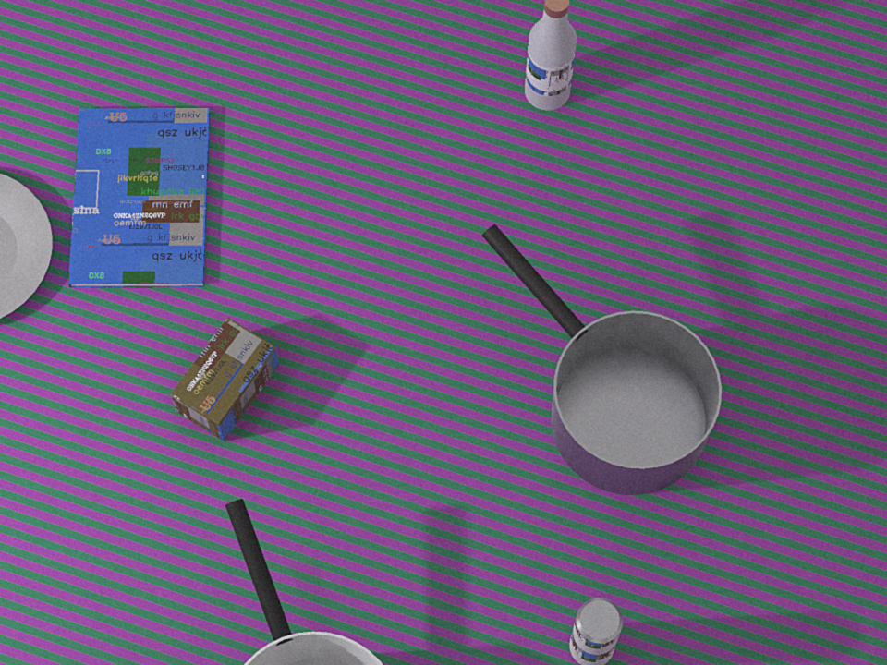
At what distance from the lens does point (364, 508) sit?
264.7cm

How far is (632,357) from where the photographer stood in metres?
2.717

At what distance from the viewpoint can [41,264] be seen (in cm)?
274.3

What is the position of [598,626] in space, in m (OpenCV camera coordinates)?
(0.175, 0.333, 2.458)

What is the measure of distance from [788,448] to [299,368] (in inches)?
24.19

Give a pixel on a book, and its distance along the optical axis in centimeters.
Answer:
(139, 198), 278.4 centimeters

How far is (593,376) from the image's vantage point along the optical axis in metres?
2.707

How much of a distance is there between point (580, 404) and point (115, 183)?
0.662 metres

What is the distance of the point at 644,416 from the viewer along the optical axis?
2.689 m

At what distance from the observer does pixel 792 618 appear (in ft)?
8.530

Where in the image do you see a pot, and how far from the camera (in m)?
(625, 391), 2.701 m

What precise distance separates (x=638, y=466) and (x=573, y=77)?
1.941ft

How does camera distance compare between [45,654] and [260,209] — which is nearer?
[45,654]

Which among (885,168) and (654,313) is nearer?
(654,313)

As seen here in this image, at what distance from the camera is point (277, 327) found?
2.733 meters

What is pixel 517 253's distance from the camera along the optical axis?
103.33 inches

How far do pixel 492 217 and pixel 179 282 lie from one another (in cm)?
40.9

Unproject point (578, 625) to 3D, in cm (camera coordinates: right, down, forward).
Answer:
(15.3, 33.2, 246.0)
